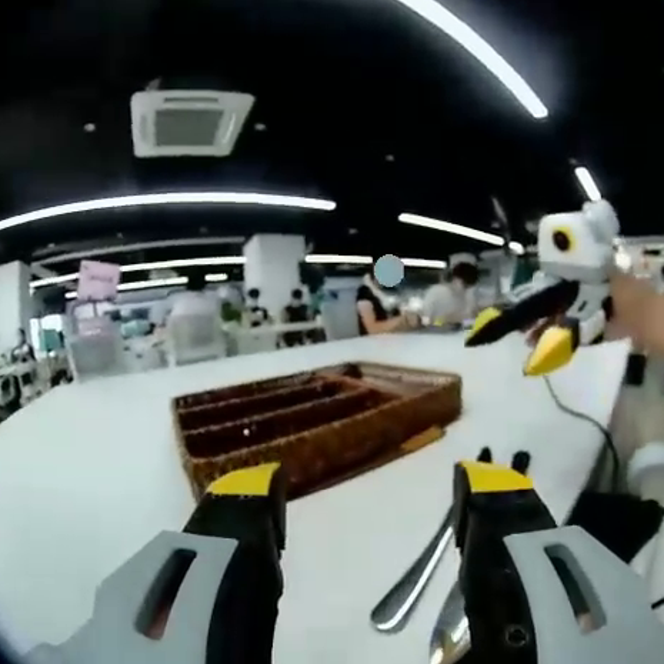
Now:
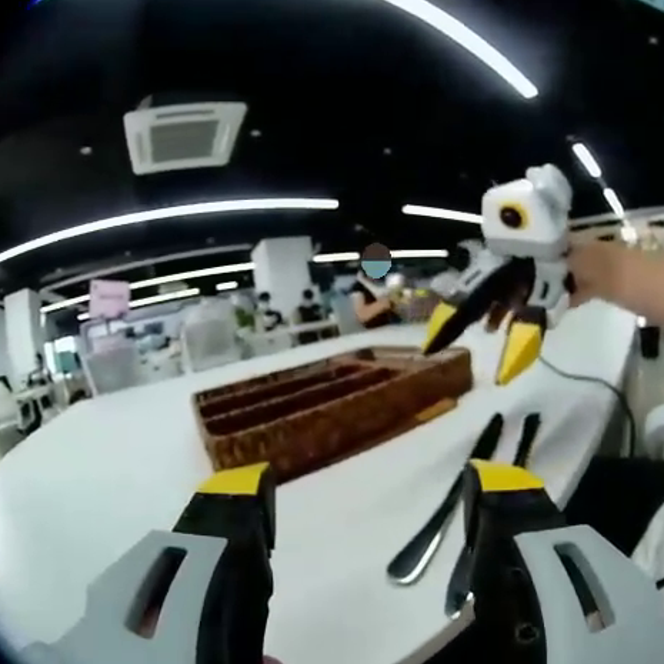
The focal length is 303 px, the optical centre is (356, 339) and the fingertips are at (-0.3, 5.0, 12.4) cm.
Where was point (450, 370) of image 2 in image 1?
[440, 398]
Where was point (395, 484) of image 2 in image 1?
[379, 520]
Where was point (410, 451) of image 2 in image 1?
[395, 484]
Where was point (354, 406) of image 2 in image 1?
[341, 433]
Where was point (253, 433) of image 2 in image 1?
[234, 459]
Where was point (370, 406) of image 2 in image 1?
[357, 434]
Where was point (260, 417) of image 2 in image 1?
[242, 437]
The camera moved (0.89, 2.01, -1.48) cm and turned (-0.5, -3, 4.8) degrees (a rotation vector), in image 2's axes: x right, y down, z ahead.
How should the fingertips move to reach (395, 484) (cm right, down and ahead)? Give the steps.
In image 1: (379, 520)
Lens distortion: too large to triangulate
Depth ≈ 20.8 cm
Right of the camera ≈ 2.9 cm
Down from the camera ≈ 10.9 cm
From the fingertips = (right, down, depth) − fingertips = (2.9, 10.9, 20.8) − (-0.3, 5.0, 12.4) = (3.2, 5.9, 8.4) cm
Would the fingertips close on that exact spot? no
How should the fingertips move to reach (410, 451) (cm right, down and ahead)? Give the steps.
In image 1: (395, 484)
Lens distortion: too large to triangulate
Depth ≈ 25.5 cm
Right of the camera ≈ 4.9 cm
Down from the camera ≈ 10.1 cm
From the fingertips = (right, down, depth) − fingertips = (4.9, 10.1, 25.5) − (-0.3, 5.0, 12.4) = (5.2, 5.1, 13.1) cm
Would the fingertips close on that exact spot? no
